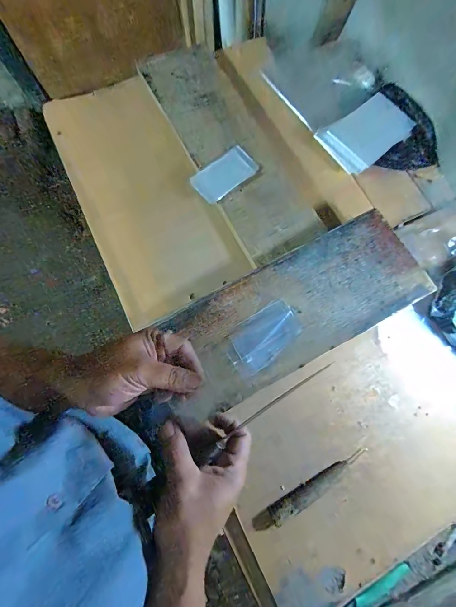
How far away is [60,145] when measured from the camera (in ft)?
2.087

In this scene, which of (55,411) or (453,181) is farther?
(453,181)

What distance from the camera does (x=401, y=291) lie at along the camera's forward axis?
0.500 m

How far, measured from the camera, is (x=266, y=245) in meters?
0.549

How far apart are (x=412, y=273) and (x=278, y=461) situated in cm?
38.4

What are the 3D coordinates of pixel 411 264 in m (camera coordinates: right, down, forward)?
(0.315, -0.067, 0.512)

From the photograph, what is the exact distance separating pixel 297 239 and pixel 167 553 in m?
0.477

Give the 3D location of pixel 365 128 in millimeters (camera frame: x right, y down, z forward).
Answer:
(302, -383, 656)

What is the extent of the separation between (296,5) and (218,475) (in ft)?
4.604

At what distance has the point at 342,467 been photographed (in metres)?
0.468

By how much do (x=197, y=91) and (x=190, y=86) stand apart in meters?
0.022

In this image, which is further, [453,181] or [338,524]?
[453,181]

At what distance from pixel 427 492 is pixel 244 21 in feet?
4.667

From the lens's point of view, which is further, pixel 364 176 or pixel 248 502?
pixel 364 176

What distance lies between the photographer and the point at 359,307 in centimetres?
49.7

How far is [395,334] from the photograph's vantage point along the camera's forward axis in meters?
0.543

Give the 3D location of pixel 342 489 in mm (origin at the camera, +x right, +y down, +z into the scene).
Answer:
(181, 295, 474)

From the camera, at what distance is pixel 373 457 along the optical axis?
19.02 inches

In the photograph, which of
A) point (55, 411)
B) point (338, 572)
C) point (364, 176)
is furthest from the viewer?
point (364, 176)

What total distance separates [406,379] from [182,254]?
457 millimetres

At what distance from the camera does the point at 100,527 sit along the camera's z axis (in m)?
0.243

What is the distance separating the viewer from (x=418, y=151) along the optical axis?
2.143 ft

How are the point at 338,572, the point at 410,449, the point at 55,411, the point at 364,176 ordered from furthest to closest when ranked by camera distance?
the point at 364,176 → the point at 410,449 → the point at 338,572 → the point at 55,411
